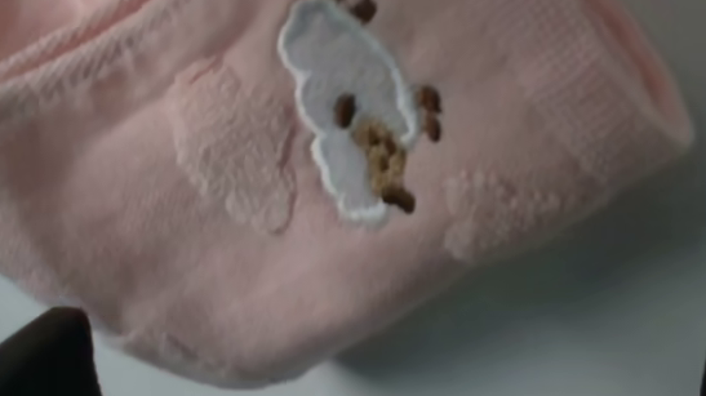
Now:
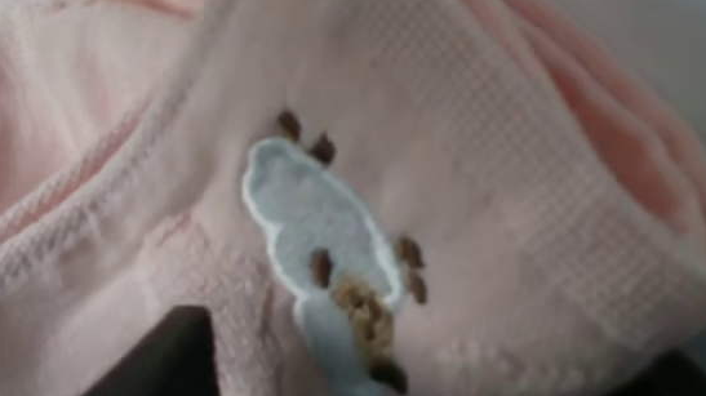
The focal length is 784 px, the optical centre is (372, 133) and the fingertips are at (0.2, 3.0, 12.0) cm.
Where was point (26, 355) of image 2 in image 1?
[55, 170]
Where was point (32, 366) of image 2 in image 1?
[60, 180]
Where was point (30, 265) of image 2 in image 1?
[64, 89]
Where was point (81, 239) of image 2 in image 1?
[115, 70]
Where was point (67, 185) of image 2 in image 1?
[101, 21]
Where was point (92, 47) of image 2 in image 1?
out of view
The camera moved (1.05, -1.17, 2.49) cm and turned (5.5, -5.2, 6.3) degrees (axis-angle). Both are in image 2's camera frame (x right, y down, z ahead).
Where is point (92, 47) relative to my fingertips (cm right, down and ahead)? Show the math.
In image 1: out of view, so can't triangulate
Depth by eye ≈ 15.4 cm
Right of the camera = (x − centre x) × depth / focal length = (92 − 372) × 15.4 / 784 = -5.5 cm
Down from the camera = (y − centre y) × depth / focal length = (47 − 133) × 15.4 / 784 = -1.7 cm
Offset = (right, down, depth) − fingertips = (-5.5, -1.7, 15.4) − (0.2, 3.0, 12.0) = (-5.7, -4.7, 3.4) cm
Between the fingers? no
